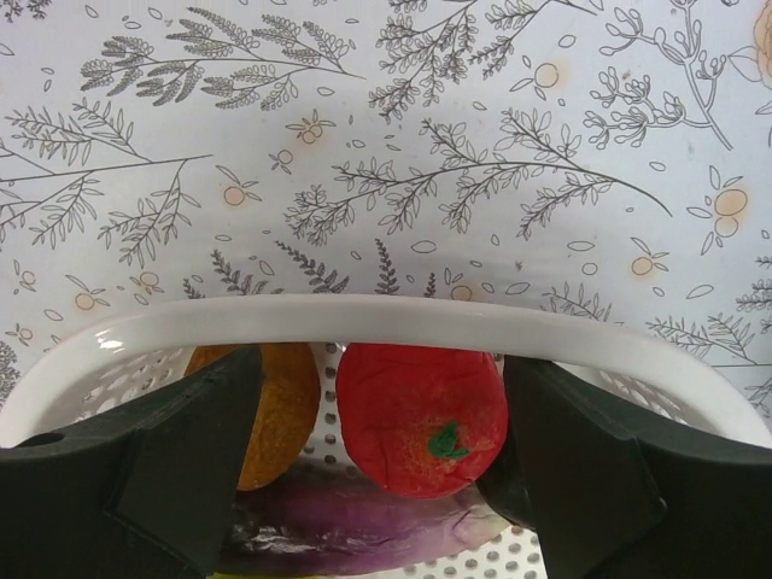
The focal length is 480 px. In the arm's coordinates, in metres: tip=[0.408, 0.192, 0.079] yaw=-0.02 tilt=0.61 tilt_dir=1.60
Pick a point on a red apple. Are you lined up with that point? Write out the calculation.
Red apple: at (416, 416)
Where the gripper would land, going straight down: (383, 344)
Offset right in the picture ~ 0.010 m
Offset up in the picture ~ -0.024 m
Picture right, in the arm's axes = (cos(yaw), sin(yaw)) = (cos(-0.02), sin(-0.02)) = (1.000, -0.020)
Picture up, in the arm's axes = (-sin(yaw), cos(yaw)) = (0.020, 1.000)
Move = offset right * picture right + offset up * picture up = 0.010 * (1.000, -0.020) + (-0.024) * (0.020, 1.000) = (0.010, -0.024) m
New position = tip + move = (0.408, 0.192) + (0.010, -0.024) = (0.418, 0.168) m
Length of the move = sqrt(0.010**2 + (-0.024)**2) = 0.026 m
Lined up (within 0.02 m)? 0.026 >= 0.02, so no
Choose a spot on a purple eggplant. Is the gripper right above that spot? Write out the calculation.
Purple eggplant: at (350, 525)
Where the gripper would land, going straight down: (383, 344)
Offset right in the picture ~ -0.019 m
Offset up in the picture ~ -0.105 m
Picture right, in the arm's axes = (cos(yaw), sin(yaw)) = (cos(-0.02), sin(-0.02)) = (1.000, -0.020)
Picture up, in the arm's axes = (-sin(yaw), cos(yaw)) = (0.020, 1.000)
Move = offset right * picture right + offset up * picture up = -0.019 * (1.000, -0.020) + (-0.105) * (0.020, 1.000) = (-0.021, -0.105) m
New position = tip + move = (0.408, 0.192) + (-0.021, -0.105) = (0.387, 0.087) m
Length of the move = sqrt((-0.021)**2 + (-0.105)**2) = 0.107 m
Lined up (within 0.02 m)? 0.107 >= 0.02, so no
